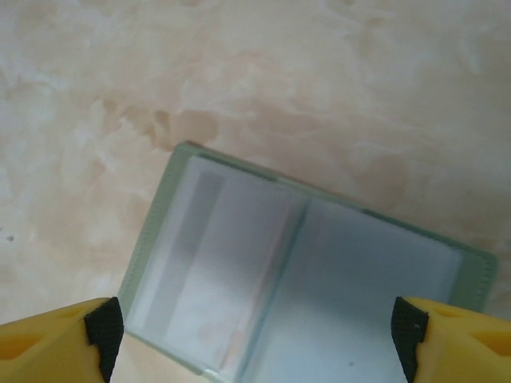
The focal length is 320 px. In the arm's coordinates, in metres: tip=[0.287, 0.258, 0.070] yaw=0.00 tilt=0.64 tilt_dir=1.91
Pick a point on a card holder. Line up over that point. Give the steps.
Card holder: pixel (319, 271)
Where the gripper would land: (285, 287)
Error right in the image ≈ 0.016 m
Error up in the image ≈ 0.008 m
Image right, in the arm's axes = (cos(yaw), sin(yaw)) = (cos(0.00), sin(0.00)) = (1.000, 0.000)
Image up, in the arm's axes = (-sin(yaw), cos(yaw)) = (0.000, 1.000)
Move = error right × image right + error up × image up = 0.016 × (1.000, 0.000) + 0.008 × (0.000, 1.000) = (0.016, 0.008) m
New position = tip + move = (0.287, 0.258) + (0.016, 0.008) = (0.303, 0.266) m
Length of the move = √(0.016² + 0.008²) = 0.018 m
Lined up already (within 0.02 m)? 0.018 < 0.02, so yes
